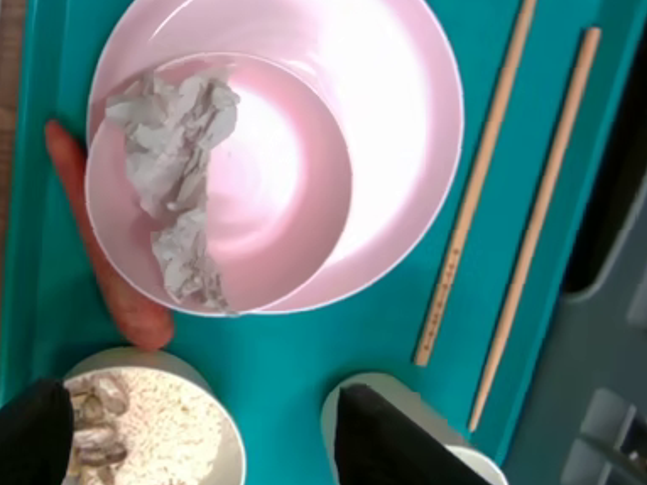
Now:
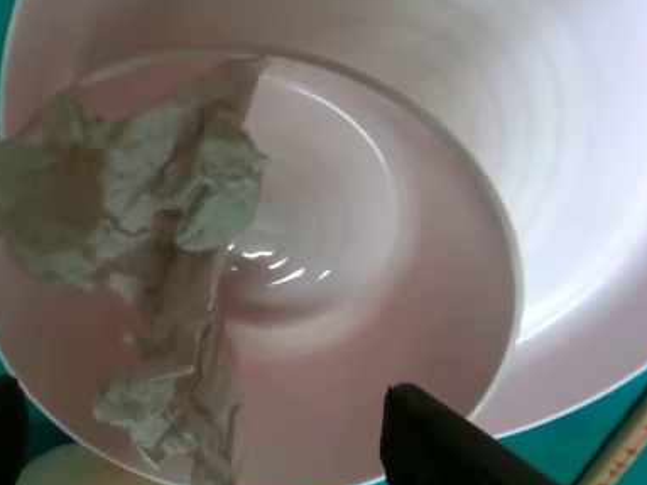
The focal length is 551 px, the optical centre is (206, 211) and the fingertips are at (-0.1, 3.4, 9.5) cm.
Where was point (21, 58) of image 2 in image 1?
[106, 67]
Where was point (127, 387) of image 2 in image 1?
[172, 234]
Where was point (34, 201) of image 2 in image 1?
[141, 117]
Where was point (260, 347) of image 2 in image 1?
[223, 253]
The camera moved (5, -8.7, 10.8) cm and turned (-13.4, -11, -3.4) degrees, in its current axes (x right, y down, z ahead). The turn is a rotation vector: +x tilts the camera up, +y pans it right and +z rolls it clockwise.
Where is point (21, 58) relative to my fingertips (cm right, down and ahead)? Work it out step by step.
Match in image 1: (106, 67)
Lens distortion: small
Corrected for the turn = (106, 67) rotated by (13.4, 11, 3.4) degrees = (222, -82)
Shift in x = 222 - 21 = 201 px
Pixels from centre = 222 - 206 = 16 px
Depth = (focal length * move right - pixels from centre * move ahead) / shift = (551 * 5 - 16 * 10.8) / 201 = (2755 - 172.8) / 201 = 2582.2 / 201 = 12.8 cm
Right of the camera = (x - centre x) * depth / focal length = (21 - 206) * 12.8 / 551 = -4.3 cm
Down from the camera = (y - centre y) * depth / focal length = (58 - 211) * 12.8 / 551 = -3.6 cm
Offset = (right, down, depth) - fingertips = (-4.3, -3.6, 12.8) - (-0.1, 3.4, 9.5) = (-4.2, -7.0, 3.3) cm
Between the fingers? no
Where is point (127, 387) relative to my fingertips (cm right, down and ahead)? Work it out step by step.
Match in image 1: (172, 234)
Lens distortion: small
Corrected for the turn = (172, 234) rotated by (13.4, 11, 3.4) degrees = (282, 104)
Shift in y = 104 - 387 = -283 px
Pixels from centre = 104 - 211 = -107 px
Depth = (focal length * move down - pixels from centre * move ahead) / shift = (551 * (-8.7) - (-107) * 10.8) / (-283) = (-4793.7 - (-1155.6)) / (-283) = -3638.1 / (-283) = 12.9 cm
Right of the camera = (x - centre x) * depth / focal length = (127 - 206) * 12.9 / 551 = -1.8 cm
Down from the camera = (y - centre y) * depth / focal length = (387 - 211) * 12.9 / 551 = 4.1 cm
Offset = (right, down, depth) - fingertips = (-1.8, 4.1, 12.9) - (-0.1, 3.4, 9.5) = (-1.7, 0.7, 3.4) cm
Between the fingers? no
